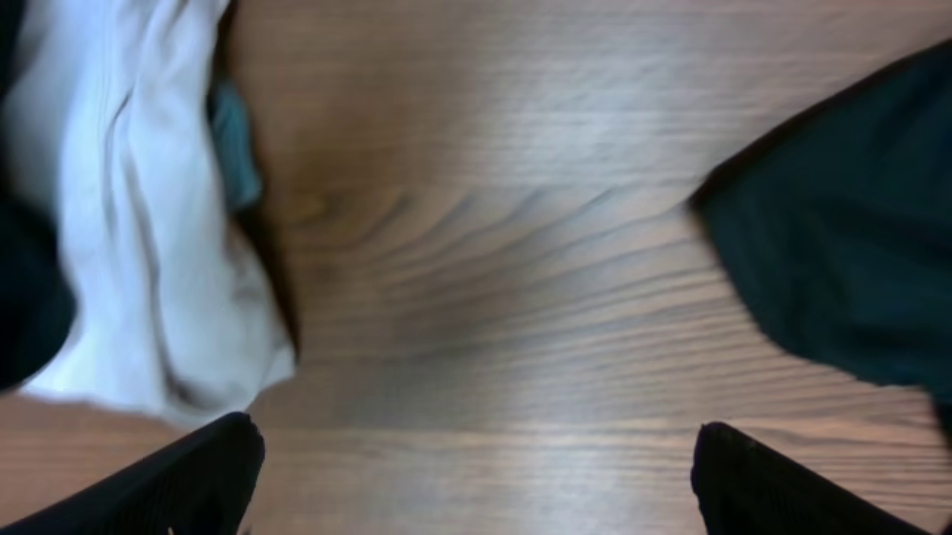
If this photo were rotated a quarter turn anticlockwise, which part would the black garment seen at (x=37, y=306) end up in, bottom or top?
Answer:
bottom
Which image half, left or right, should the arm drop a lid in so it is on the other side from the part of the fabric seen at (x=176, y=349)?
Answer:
right
